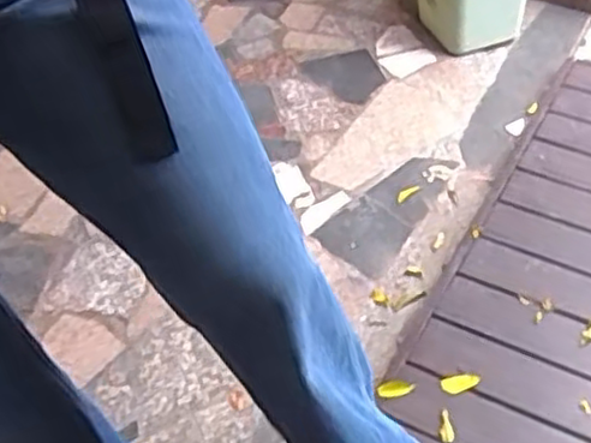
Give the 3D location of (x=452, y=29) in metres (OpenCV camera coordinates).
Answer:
(0.337, -0.414, 1.696)

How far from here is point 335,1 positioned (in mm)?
1951

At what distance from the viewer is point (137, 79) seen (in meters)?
0.568

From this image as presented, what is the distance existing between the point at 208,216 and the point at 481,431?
614 mm

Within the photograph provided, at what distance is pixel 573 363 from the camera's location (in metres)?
1.120

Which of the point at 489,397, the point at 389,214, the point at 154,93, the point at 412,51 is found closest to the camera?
the point at 154,93

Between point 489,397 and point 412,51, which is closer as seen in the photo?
point 489,397

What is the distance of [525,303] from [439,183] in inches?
13.52

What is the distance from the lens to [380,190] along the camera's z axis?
1463mm

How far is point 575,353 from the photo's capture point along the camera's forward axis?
3.707 ft

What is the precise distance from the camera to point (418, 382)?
112.2 centimetres

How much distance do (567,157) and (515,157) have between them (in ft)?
0.317

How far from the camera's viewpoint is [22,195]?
5.185ft

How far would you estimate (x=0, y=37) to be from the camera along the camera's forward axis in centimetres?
54.3

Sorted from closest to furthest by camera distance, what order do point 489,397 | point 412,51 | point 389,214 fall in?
point 489,397 → point 389,214 → point 412,51

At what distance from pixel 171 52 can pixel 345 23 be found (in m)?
1.356

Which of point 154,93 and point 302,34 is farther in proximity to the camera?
point 302,34

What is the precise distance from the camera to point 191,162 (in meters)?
0.605

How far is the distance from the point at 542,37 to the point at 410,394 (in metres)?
1.052

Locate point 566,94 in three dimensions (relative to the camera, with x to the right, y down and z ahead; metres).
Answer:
(0.540, -0.255, 1.550)

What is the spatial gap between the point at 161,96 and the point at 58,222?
0.972 metres

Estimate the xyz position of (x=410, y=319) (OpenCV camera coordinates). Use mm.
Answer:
(181, 153, 1257)
